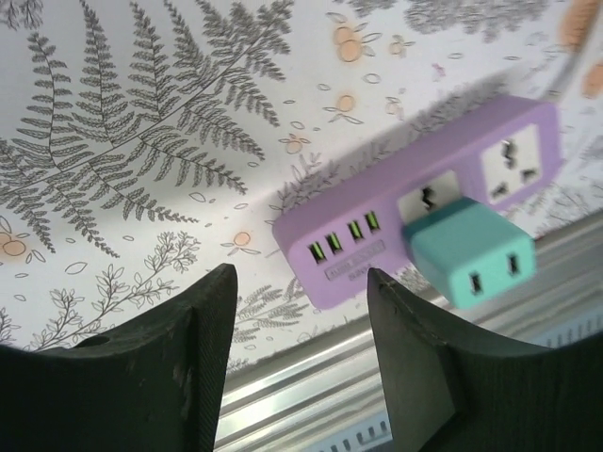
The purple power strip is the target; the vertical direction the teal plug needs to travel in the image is up.
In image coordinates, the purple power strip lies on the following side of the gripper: right.
